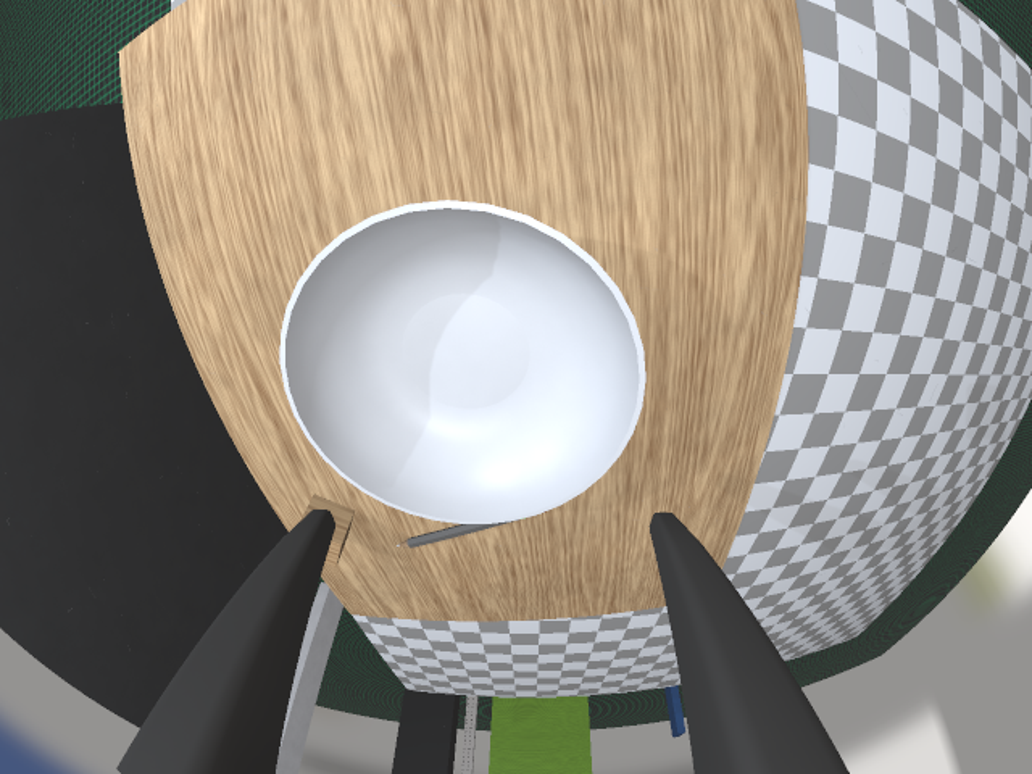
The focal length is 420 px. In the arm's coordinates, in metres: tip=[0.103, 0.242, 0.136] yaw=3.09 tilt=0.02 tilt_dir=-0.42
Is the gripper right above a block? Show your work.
Block: at (342, 524)
Spot straight below the gripper: (504, 355)
Error right in the picture ≈ -0.126 m
Error up in the picture ≈ -0.134 m
Picture right, in the arm's axes = (cos(yaw), sin(yaw)) = (cos(3.09), sin(3.09)) = (-0.999, 0.052)
Picture up, in the arm's axes = (-sin(yaw), cos(yaw)) = (-0.052, -0.999)
Move = error right × picture right + error up × picture up = -0.126 × (-0.999, 0.052) + (-0.134) × (-0.052, -0.999) = (0.133, 0.127) m
Target = tip + move = (0.103, 0.242) + (0.133, 0.127) = (0.236, 0.369) m
Length of the move = √(0.133² + 0.127²) = 0.184 m
Lined up (within 0.02 m)? 0.184 ≥ 0.02, so no
